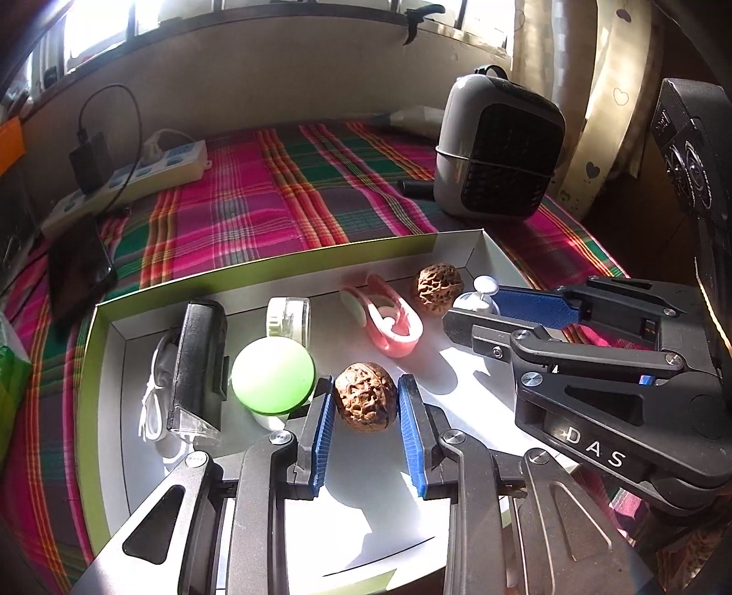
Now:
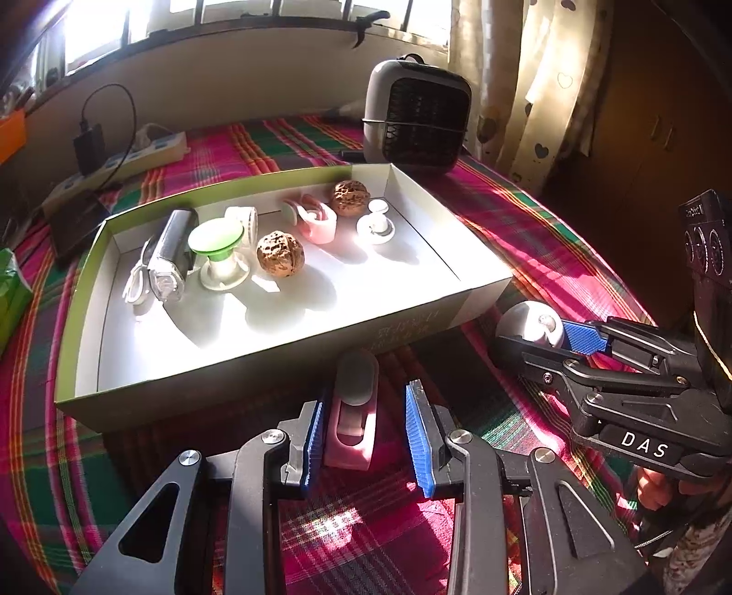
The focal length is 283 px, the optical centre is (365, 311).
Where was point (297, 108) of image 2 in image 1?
[339, 112]
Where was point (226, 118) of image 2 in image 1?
[255, 121]
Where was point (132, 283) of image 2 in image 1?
[148, 410]
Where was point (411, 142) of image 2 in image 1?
[496, 187]
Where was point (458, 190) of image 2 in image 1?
[537, 246]
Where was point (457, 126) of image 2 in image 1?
[547, 170]
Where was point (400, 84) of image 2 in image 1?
[491, 112]
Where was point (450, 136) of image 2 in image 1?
[540, 182]
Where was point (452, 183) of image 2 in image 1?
[530, 235]
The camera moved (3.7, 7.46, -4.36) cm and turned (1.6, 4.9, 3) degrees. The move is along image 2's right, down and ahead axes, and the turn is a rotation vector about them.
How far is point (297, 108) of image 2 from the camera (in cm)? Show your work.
Same point in image 1: (339, 112)
Lens distortion: too large to triangulate
Depth by eye ≈ 43.5 cm
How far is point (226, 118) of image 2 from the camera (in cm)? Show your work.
Same point in image 1: (255, 121)
Lens distortion: too large to triangulate
Depth by eye ≈ 38.0 cm
